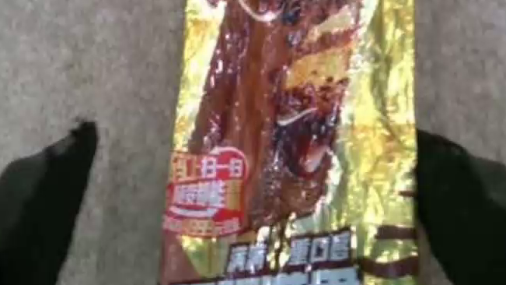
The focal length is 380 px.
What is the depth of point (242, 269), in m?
0.107
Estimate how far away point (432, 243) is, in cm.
10.1
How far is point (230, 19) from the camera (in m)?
0.121
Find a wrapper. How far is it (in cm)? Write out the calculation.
Location: (288, 283)
Opposite edges: (176, 123), (413, 123)
Size in pixels = 413 - 176 = 237 px
Real size ≈ 6.8 cm
Distance = focal length · real size / size in pixels = 380 · 6.8 / 237 = 10.9 cm
